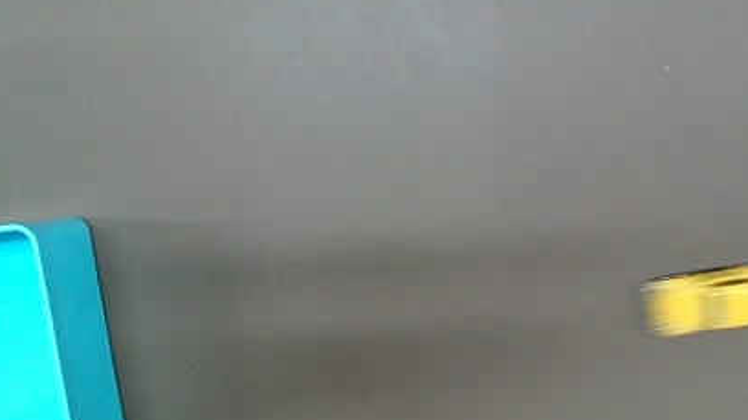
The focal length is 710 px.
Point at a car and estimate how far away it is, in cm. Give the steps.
Location: (741, 294)
Opposite edges: (716, 269), (725, 329)
Apparent span = √((725 - 716)² + (329 - 269)²) = 61 px
Actual span ≈ 5.1 cm
Distance = focal length × actual span / apparent span = 710 × 5.1 / 61 = 59.4 cm
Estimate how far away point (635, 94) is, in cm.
57.2
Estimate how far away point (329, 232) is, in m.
0.576
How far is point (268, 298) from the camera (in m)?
0.580
